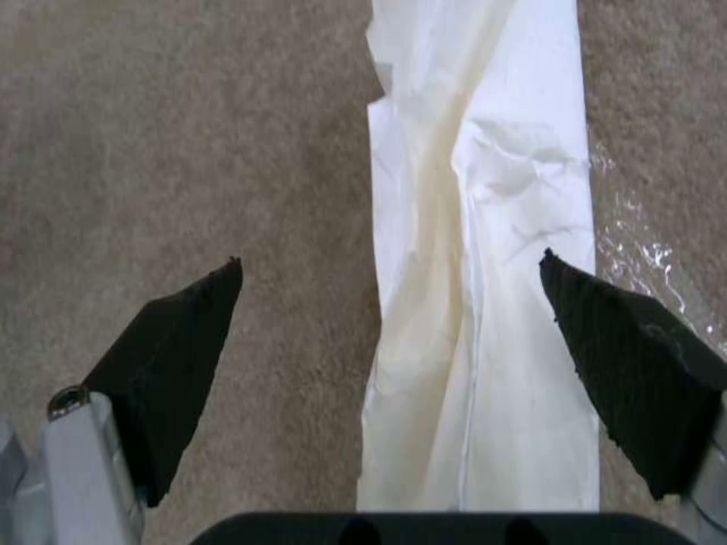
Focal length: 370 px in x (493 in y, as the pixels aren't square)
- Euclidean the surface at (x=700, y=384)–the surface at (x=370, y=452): 4.4 inches.
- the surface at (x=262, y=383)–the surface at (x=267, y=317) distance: 1.0 inches.
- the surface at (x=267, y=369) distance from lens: 6.9 inches.
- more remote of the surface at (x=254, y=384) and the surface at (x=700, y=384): The surface at (x=254, y=384).
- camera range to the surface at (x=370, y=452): 6.0 inches.
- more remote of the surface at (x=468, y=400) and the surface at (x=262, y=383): The surface at (x=262, y=383).
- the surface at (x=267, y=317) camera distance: 7.2 inches.
